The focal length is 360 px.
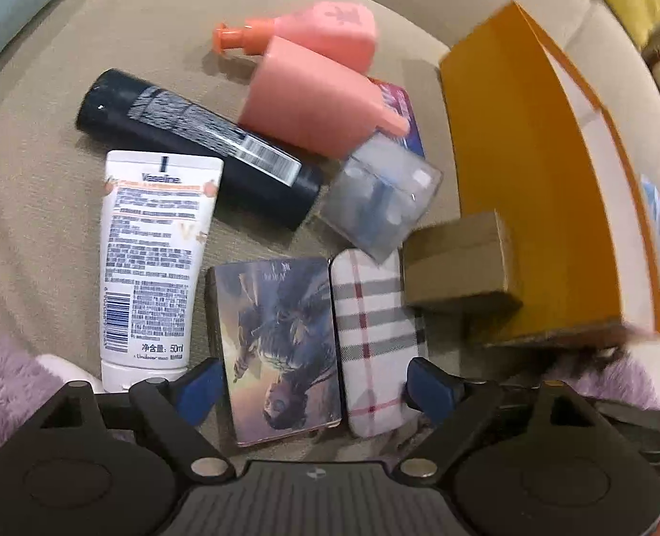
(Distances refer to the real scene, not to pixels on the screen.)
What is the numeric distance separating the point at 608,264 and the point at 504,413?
0.403 ft

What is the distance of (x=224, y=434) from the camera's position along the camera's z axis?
5.24 inches

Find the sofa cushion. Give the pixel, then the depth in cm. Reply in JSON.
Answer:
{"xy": [28, 227], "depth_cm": 11.4}

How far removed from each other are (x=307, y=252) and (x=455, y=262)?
72 mm

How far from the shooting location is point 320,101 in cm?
14.9

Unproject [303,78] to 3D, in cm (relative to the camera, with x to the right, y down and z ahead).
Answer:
(-1.1, -8.4, 14.3)

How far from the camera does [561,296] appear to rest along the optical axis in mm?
164

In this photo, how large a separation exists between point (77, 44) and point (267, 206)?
0.171m

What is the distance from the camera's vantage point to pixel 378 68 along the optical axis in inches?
10.27

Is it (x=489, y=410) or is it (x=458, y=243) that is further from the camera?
(x=458, y=243)

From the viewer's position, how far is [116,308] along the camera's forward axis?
10.7 centimetres

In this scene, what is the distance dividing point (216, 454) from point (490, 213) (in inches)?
5.90

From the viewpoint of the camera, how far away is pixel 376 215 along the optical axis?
153 millimetres

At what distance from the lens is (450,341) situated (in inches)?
8.18

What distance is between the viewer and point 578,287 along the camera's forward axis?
15.6 cm

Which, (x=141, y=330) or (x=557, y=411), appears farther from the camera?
(x=141, y=330)

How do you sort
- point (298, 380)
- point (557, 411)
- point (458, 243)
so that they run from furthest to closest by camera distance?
1. point (458, 243)
2. point (298, 380)
3. point (557, 411)

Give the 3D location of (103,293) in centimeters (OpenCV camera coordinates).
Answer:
(-7.8, 0.8, 10.6)
